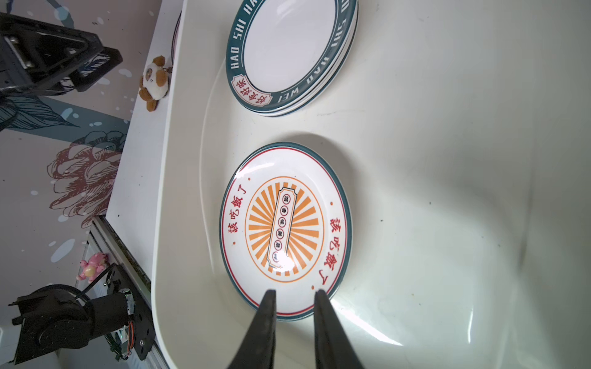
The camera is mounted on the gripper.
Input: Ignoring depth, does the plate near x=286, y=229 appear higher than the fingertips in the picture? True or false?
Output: true
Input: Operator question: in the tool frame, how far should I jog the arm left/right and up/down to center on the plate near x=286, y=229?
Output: left: 7 millimeters; down: 67 millimeters
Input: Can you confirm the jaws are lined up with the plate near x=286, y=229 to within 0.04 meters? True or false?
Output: false
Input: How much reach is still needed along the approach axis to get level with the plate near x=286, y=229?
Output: 128 millimeters
